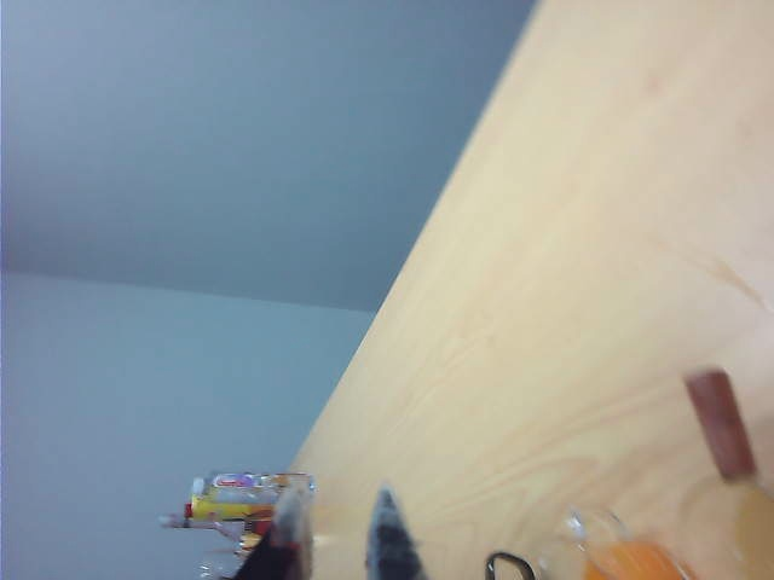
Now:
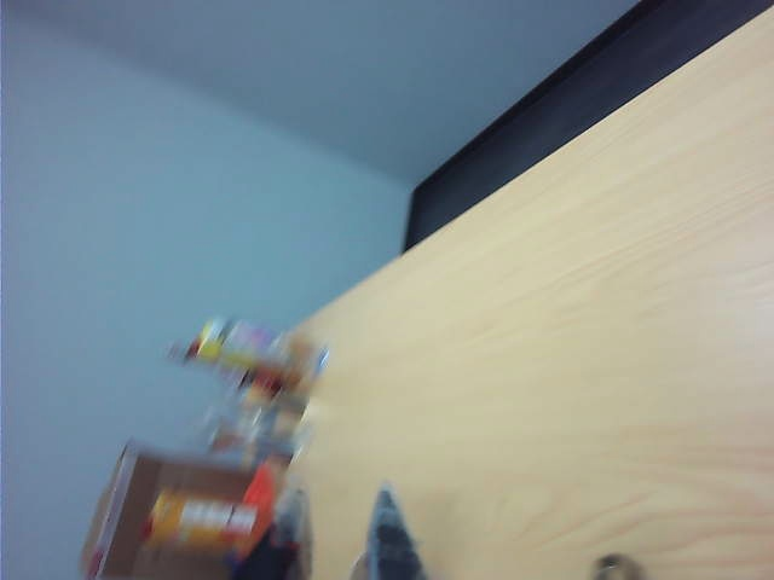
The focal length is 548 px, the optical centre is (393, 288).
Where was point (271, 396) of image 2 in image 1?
hidden
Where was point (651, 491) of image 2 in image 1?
[522, 492]
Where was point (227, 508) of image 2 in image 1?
out of view
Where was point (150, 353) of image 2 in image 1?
[169, 542]
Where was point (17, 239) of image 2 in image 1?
[25, 462]
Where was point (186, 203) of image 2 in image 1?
[180, 384]
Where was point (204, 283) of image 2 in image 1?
[211, 456]
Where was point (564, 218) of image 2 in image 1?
[432, 287]
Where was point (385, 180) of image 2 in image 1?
[364, 311]
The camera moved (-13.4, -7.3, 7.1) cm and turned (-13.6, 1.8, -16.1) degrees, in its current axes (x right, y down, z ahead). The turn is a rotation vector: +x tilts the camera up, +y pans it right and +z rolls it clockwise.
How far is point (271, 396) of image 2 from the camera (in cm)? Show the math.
Same point in image 1: hidden, so can't triangulate
Depth ~ 117.9 cm
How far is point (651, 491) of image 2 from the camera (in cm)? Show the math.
Same point in image 1: (522, 492)
Lens distortion: small
With the camera's turn undone = (522, 492) rotated by (13.6, -1.8, 16.1) degrees = (457, 377)
Parallax in x = 457 - 651 = -194 px
Pixels from centre = 457 - 393 = 64 px
Depth = (focal length * move right - pixels from centre * move ahead) / parallax = (548 * (-13.4) - 64 * 7.1) / (-194) = (-7343.2 - 454.4) / (-194) = -7797.6 / (-194) = 40.2 cm
